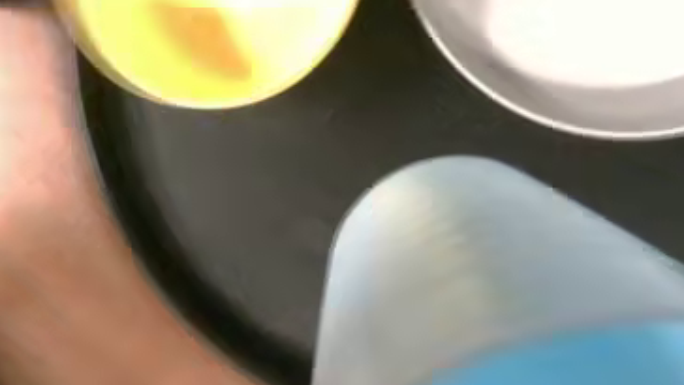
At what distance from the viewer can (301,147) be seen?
0.293 metres

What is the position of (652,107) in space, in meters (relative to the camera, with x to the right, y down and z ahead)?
(0.128, -0.035, 0.261)

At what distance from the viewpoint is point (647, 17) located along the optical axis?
266mm

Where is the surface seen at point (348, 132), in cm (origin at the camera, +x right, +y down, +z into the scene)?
(0.3, -2.8, 29.0)

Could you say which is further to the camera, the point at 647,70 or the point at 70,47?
the point at 70,47

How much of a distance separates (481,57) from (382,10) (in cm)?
5.0

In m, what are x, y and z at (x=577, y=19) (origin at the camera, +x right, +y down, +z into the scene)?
(0.100, -0.074, 0.270)

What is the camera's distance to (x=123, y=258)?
315 millimetres

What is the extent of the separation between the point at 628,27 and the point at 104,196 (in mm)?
251

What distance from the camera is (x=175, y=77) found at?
264 millimetres

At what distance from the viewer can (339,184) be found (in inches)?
11.52

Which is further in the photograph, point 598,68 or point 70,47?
point 70,47

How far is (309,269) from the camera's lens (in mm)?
298

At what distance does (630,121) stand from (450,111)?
7.4 cm

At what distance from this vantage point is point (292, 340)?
0.301 meters

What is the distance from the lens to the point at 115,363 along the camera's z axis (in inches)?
12.68

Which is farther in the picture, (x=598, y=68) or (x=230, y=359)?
(x=230, y=359)

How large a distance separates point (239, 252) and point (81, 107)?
105 millimetres

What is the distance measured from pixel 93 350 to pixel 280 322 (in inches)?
4.36

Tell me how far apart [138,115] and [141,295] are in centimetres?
9.4

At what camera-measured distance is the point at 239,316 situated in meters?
0.304
